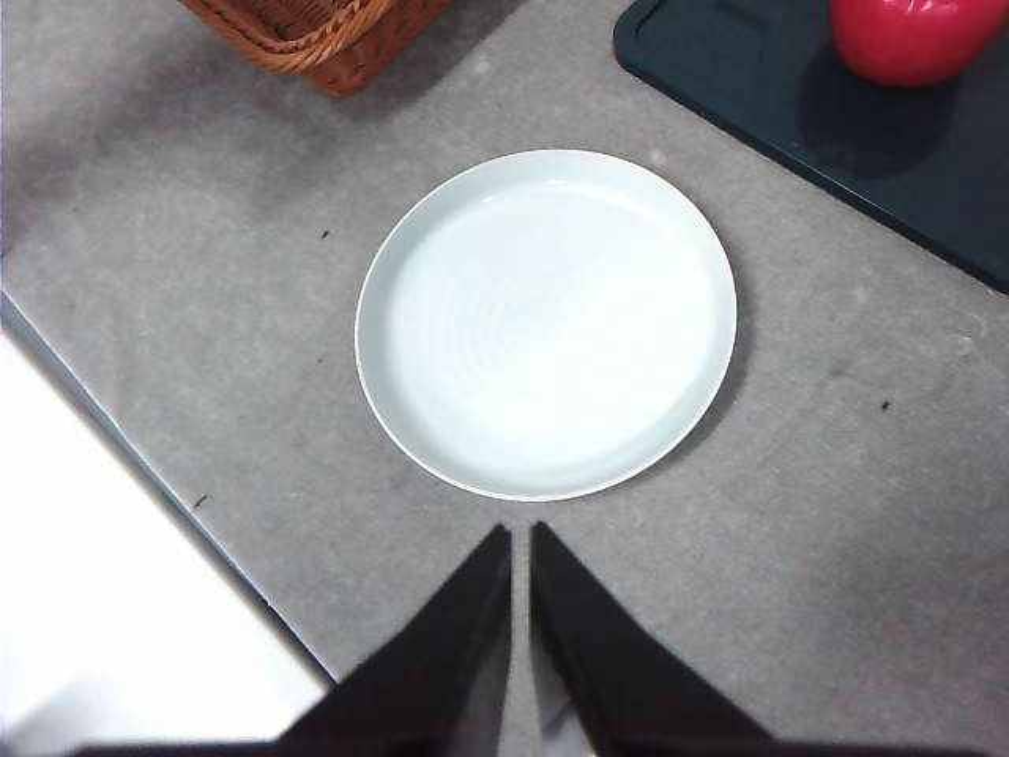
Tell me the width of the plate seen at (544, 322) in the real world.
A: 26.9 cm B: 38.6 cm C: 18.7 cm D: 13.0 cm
C
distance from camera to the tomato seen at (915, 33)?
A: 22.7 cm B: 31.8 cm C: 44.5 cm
B
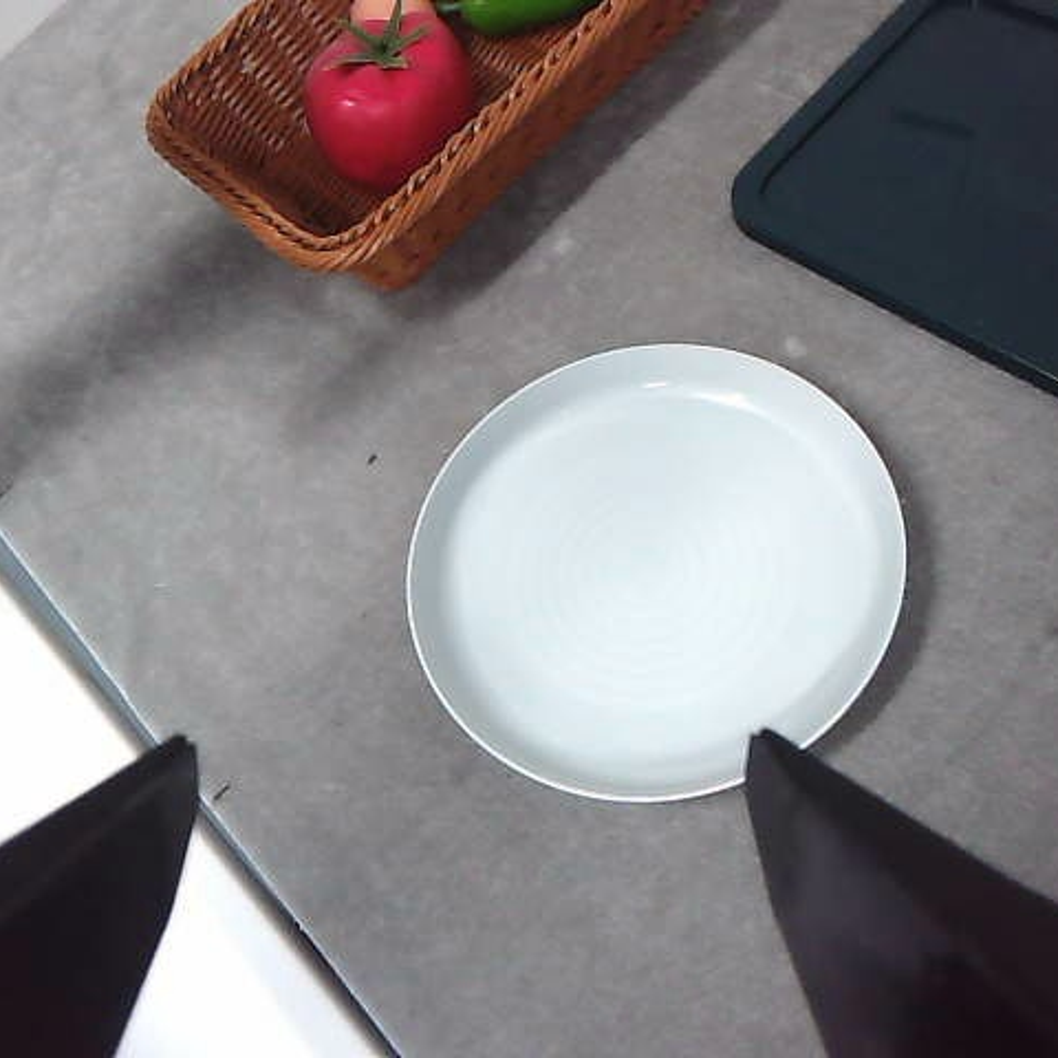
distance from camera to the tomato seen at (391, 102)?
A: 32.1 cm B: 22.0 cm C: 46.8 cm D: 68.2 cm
C
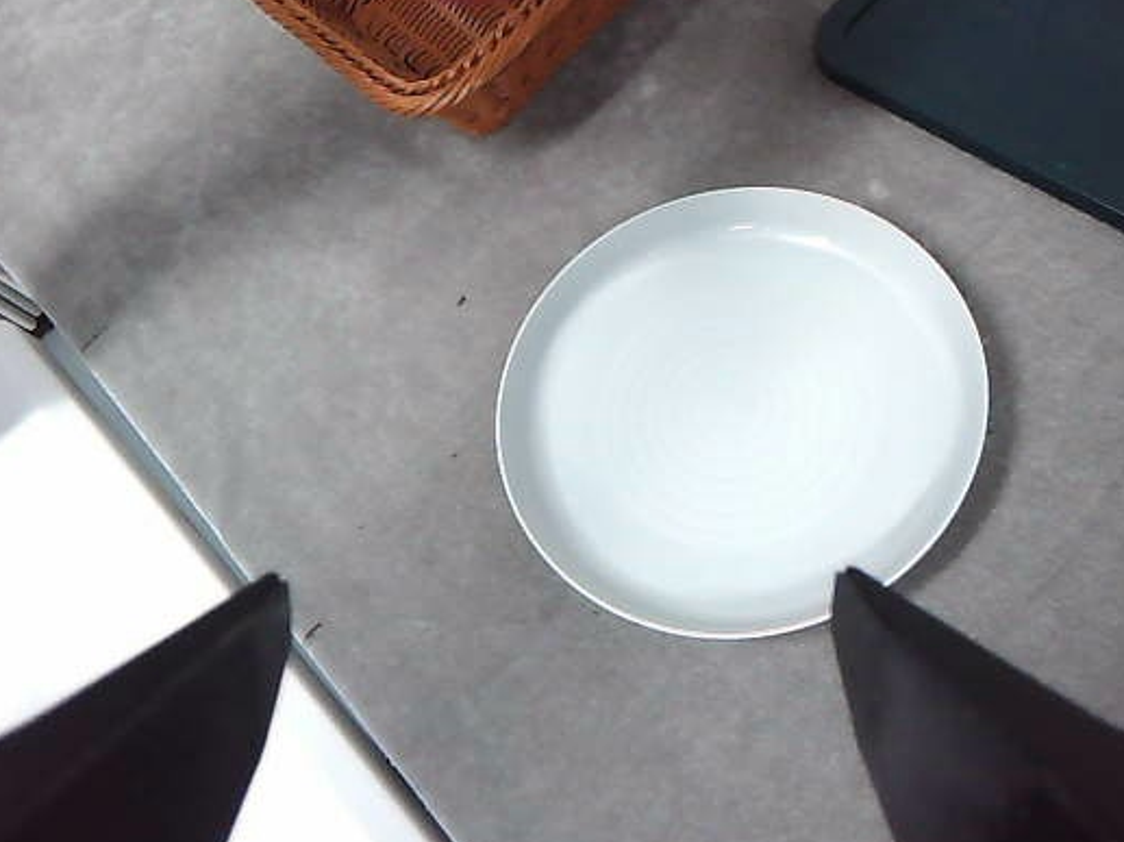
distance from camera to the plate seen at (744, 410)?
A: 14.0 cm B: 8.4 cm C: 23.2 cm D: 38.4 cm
D
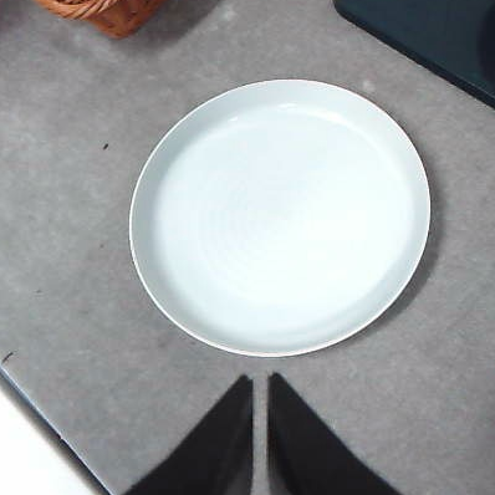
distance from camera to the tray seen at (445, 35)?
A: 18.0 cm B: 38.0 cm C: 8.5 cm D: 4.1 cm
B
